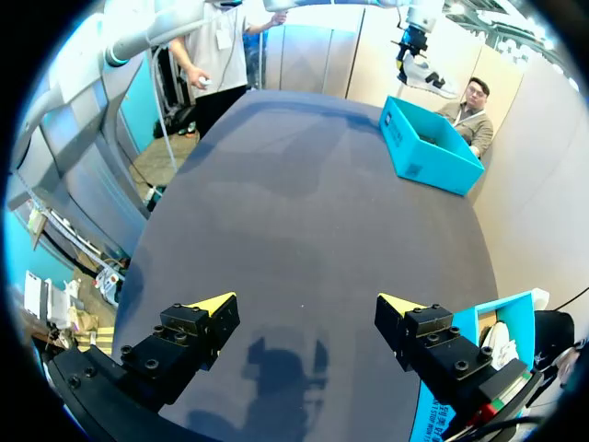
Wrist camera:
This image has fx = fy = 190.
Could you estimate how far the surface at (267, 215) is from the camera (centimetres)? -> Approximately 40.5 cm.
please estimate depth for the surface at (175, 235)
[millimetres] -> Somewhere near 354 mm.
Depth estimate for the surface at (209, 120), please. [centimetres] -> Roughly 89.2 cm from the viewpoint.
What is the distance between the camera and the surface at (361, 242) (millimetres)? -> Looks like 390 mm.
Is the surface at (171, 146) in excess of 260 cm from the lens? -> No.
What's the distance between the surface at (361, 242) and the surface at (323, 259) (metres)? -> ~0.090 m
